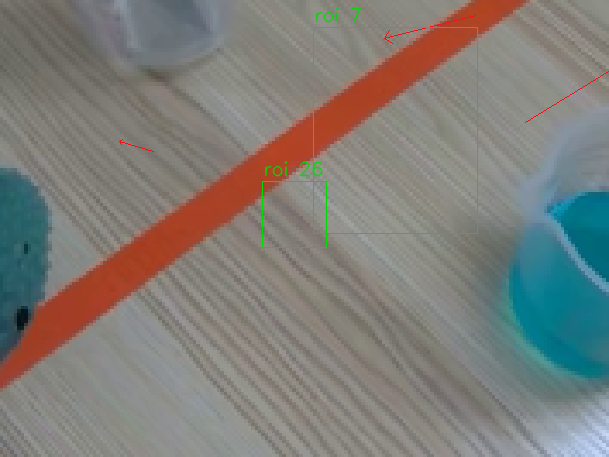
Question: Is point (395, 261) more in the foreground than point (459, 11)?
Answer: yes

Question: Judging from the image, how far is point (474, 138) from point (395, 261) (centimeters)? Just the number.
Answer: 7.9

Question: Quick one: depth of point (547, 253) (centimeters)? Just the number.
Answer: 29.6

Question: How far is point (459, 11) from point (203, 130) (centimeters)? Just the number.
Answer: 15.4

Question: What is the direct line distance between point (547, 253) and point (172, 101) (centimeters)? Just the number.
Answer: 20.6

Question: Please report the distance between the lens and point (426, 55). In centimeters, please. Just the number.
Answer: 42.5

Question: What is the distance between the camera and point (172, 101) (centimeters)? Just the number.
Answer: 41.4

